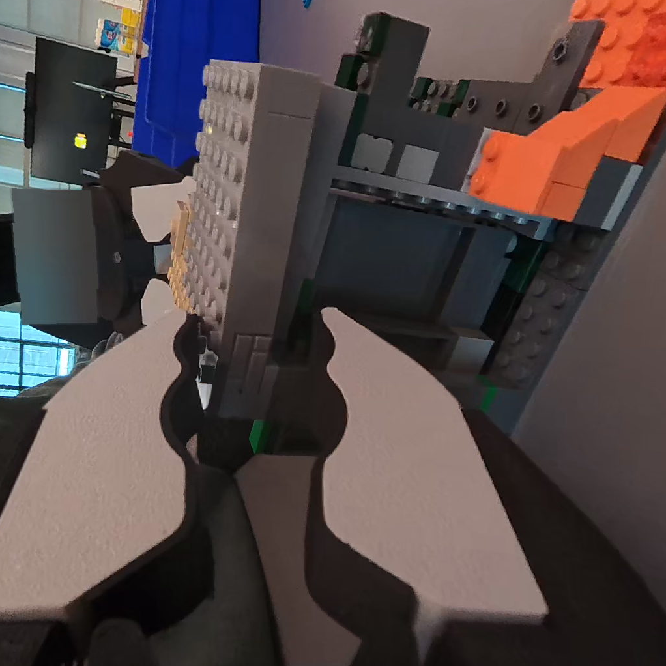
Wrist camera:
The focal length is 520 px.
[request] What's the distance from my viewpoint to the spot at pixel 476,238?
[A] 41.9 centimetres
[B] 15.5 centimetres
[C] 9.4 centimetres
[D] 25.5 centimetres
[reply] [B] 15.5 centimetres
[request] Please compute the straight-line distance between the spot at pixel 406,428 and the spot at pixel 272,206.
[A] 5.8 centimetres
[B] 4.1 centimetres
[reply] [A] 5.8 centimetres
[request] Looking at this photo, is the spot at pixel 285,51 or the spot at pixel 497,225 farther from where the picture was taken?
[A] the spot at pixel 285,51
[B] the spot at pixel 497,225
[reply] [A] the spot at pixel 285,51
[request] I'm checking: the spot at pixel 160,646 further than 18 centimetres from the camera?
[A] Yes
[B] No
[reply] [A] Yes
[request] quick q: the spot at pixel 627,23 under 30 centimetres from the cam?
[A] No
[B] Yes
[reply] [B] Yes
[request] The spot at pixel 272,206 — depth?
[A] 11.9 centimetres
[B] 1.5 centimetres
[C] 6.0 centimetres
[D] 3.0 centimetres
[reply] [A] 11.9 centimetres
